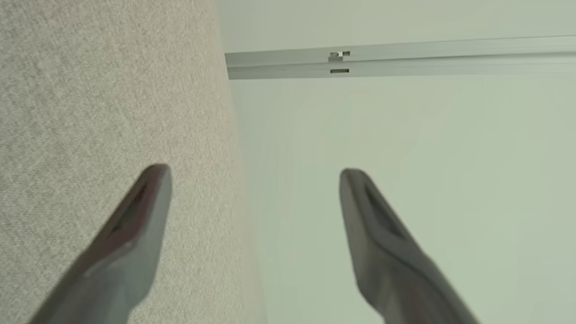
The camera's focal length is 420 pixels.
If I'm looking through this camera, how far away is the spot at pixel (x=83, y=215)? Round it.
Estimated at 17 cm.

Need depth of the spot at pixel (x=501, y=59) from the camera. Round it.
I'd estimate 73 cm.

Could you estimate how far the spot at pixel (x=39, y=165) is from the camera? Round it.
Approximately 14 cm.

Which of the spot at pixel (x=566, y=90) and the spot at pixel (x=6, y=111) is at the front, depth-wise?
the spot at pixel (x=6, y=111)

